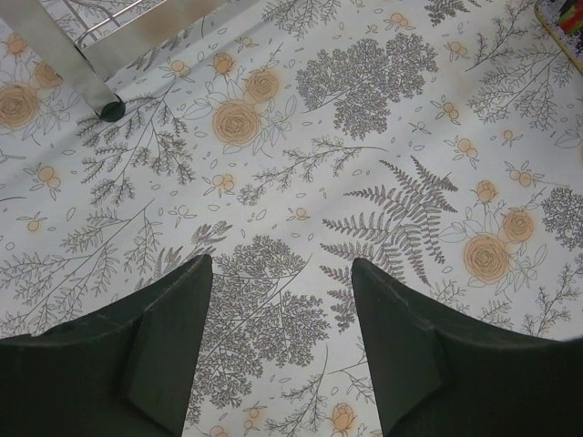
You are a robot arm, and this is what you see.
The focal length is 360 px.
Side offset from my fingertips to the rack leg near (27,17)?
Answer:
Just about 136 millimetres to the left.
59 millimetres forward along the gripper axis — would that still leave it short of the rack leg? (yes/no)
Answer:
Yes
